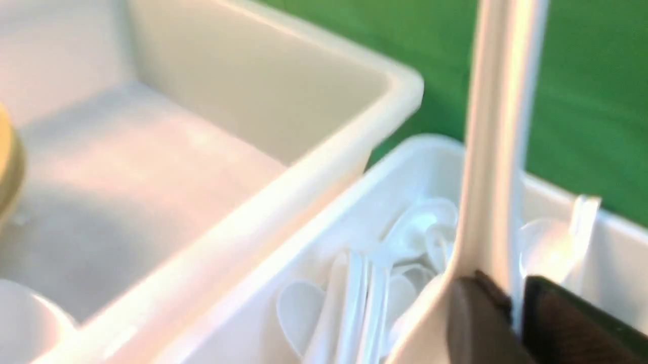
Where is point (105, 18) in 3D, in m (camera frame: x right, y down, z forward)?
(-0.261, -0.197, 0.529)

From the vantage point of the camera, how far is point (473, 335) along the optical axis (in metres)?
0.084

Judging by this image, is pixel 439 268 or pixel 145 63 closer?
pixel 439 268

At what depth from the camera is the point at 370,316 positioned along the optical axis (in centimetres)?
28.4

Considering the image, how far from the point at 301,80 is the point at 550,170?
0.225m

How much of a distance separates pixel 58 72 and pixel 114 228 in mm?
200

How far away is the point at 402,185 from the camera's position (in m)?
0.387

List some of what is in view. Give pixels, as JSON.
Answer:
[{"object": "spoon", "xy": [499, 152]}]

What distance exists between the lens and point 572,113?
33.4cm

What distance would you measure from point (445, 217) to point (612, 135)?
132 millimetres

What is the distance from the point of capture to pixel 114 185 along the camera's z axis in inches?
19.09

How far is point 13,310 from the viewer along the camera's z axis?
1.052 ft

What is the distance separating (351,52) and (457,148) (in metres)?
0.124

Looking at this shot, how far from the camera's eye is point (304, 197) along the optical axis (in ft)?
0.960

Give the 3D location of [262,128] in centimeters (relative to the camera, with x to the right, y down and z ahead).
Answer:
(-7.6, -6.6, 49.1)

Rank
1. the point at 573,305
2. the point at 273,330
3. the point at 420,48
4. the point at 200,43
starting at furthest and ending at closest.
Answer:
the point at 200,43 → the point at 420,48 → the point at 273,330 → the point at 573,305

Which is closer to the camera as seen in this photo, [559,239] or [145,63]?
[559,239]

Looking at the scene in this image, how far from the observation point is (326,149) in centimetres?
31.9
